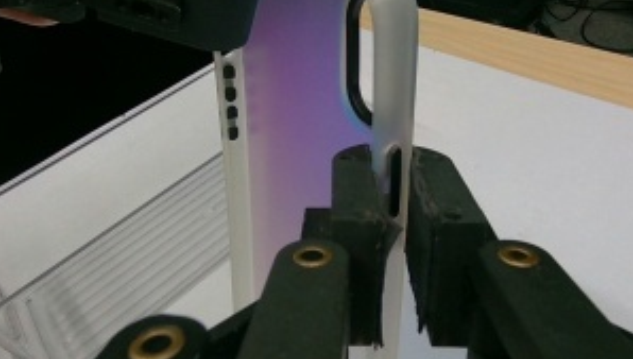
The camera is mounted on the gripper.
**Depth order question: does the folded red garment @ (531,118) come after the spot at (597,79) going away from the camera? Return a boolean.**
no folded red garment visible

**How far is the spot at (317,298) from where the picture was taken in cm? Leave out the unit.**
6.3

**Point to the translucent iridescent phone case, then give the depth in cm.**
(296,103), 13.4 cm

